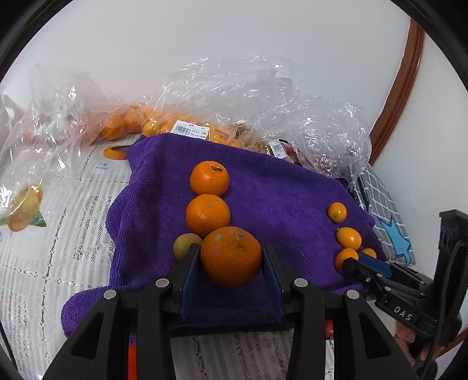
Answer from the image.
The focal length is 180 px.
**Question:** Destination is the purple towel seen at <277, 199>. Moving the large orange seen at <231, 253> there: closer to the camera or farther from the camera?
**Answer:** Farther

**Question:** Is the large orange seen at <231, 253> too wide to fit between the fingers when they open to 50 millimeters? (Y/N)
**Answer:** N

